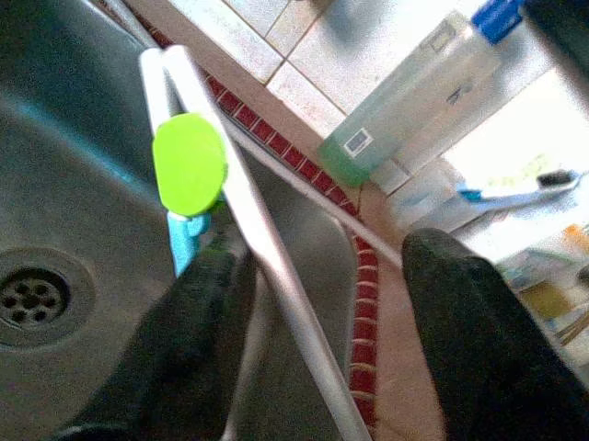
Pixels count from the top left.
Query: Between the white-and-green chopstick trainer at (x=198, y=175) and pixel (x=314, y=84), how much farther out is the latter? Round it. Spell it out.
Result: twenty-eight centimetres
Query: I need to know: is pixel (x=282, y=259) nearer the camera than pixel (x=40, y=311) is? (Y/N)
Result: Y
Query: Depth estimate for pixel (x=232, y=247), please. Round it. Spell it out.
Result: nine centimetres
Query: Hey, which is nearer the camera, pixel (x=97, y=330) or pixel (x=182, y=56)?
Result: pixel (x=182, y=56)
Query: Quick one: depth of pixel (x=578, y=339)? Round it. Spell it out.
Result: forty-two centimetres
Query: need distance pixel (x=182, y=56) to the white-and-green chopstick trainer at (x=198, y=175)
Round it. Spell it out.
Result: three centimetres
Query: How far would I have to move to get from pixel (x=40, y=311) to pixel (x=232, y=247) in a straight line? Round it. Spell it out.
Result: twenty-seven centimetres
